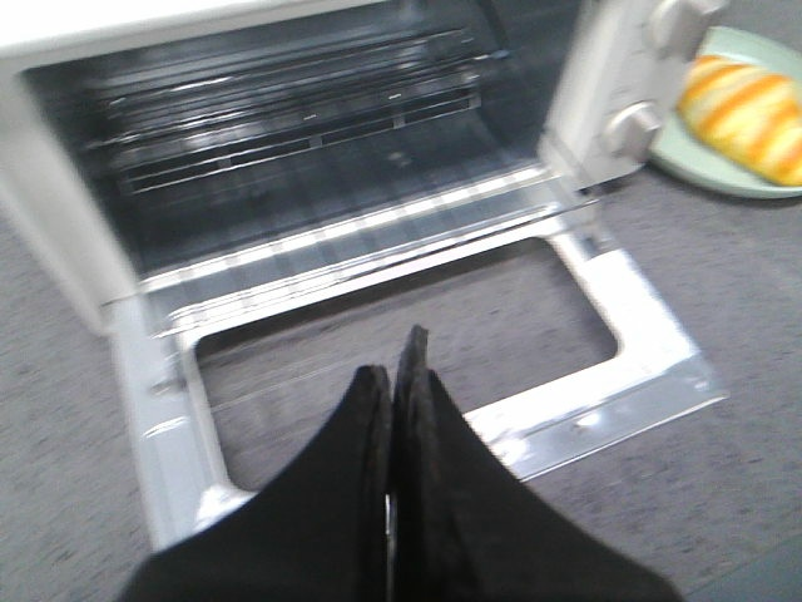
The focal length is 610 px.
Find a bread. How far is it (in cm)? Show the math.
Pixel: (739, 107)
Endpoints: (733, 159), (768, 70)
Apparent size = √((768 - 733)² + (159 - 70)²) = 96 px
Physical size ≈ 6.8 cm
Distance = focal length · physical size / apparent size = 610 · 6.8 / 96 = 43.2 cm
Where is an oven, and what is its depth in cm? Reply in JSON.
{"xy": [255, 187], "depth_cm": 38.2}
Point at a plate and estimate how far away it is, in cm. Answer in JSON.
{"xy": [678, 151], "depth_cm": 47.3}
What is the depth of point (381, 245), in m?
0.357
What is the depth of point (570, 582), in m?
0.056
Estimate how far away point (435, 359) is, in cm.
36.0
